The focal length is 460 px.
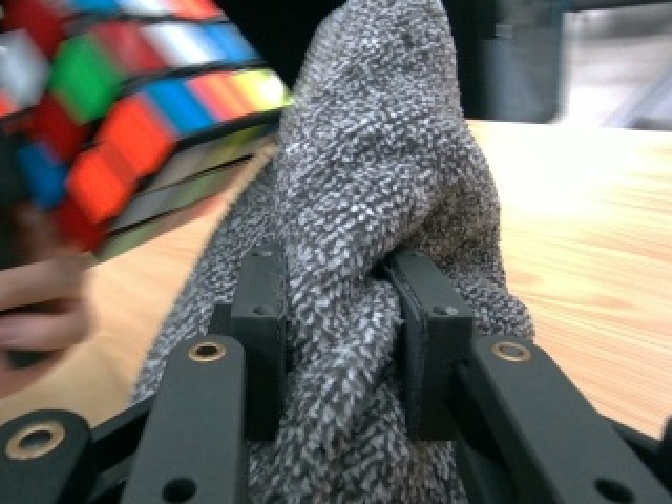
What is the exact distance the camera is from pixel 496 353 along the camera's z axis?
0.072 metres

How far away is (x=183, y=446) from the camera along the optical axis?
5.0cm

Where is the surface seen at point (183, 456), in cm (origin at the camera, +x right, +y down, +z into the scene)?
(-1.7, 2.3, 4.9)

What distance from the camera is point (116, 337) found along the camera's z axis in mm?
349

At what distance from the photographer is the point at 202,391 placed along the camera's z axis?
0.059 m

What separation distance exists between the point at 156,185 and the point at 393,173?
57 mm

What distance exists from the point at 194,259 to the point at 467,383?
38.4cm

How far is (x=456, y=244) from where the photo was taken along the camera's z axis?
11.2cm

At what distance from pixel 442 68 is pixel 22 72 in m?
0.103

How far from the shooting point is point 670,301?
0.902ft

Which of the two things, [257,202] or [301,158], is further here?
[257,202]

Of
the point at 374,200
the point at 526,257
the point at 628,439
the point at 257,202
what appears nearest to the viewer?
the point at 628,439

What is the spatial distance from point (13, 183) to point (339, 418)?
11.1 centimetres

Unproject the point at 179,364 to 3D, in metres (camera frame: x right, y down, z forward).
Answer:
(-0.023, 0.016, 0.064)

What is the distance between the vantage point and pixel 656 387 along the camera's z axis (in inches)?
9.17

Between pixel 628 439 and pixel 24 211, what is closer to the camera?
pixel 628 439

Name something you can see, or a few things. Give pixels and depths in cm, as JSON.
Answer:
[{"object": "cloth", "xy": [364, 211], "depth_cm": 8.9}, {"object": "cube", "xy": [135, 103], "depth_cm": 9.7}]

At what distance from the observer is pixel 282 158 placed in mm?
105
